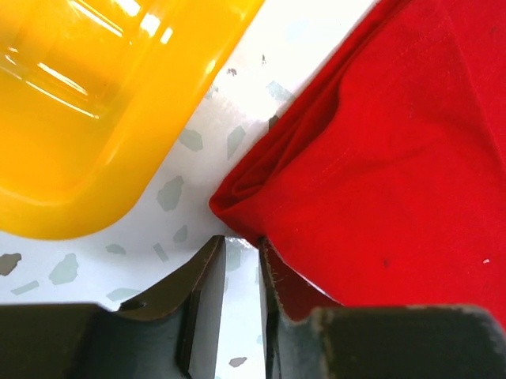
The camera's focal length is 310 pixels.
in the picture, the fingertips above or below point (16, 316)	Above.
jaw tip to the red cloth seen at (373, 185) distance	7.5 cm.
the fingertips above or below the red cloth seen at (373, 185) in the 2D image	Below.
